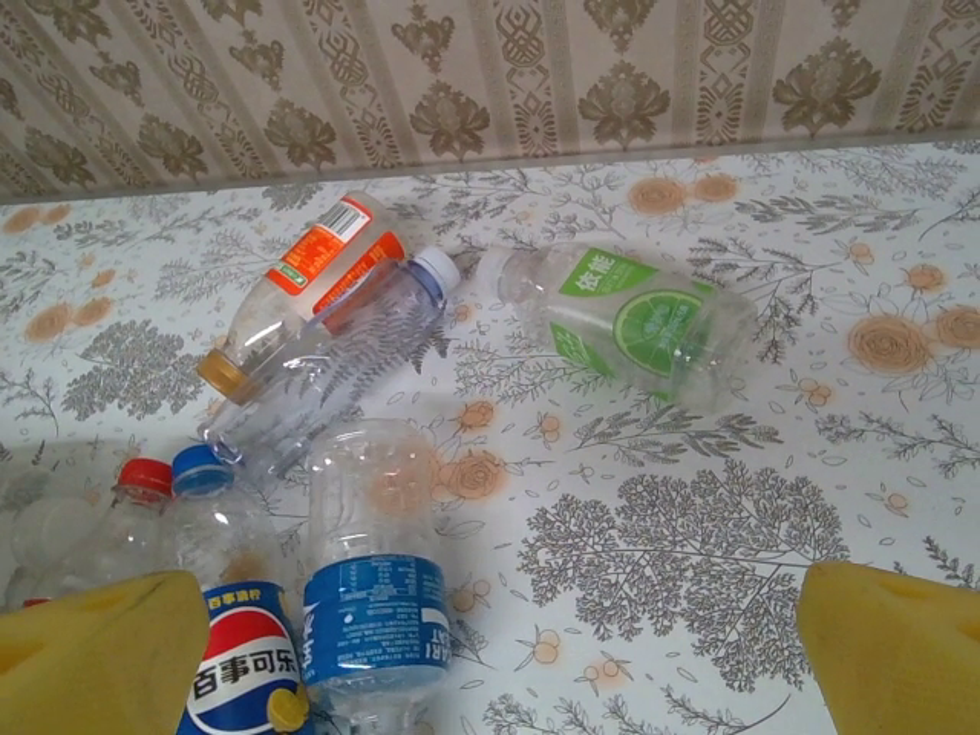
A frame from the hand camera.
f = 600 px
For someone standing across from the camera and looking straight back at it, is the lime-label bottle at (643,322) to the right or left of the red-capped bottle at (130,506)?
left

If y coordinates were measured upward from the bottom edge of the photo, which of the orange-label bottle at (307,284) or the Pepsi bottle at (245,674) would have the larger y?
the orange-label bottle

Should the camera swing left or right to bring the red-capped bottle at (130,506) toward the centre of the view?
left

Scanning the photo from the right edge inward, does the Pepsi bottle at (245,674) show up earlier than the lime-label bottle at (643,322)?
no

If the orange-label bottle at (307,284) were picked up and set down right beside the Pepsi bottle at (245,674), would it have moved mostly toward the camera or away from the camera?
toward the camera

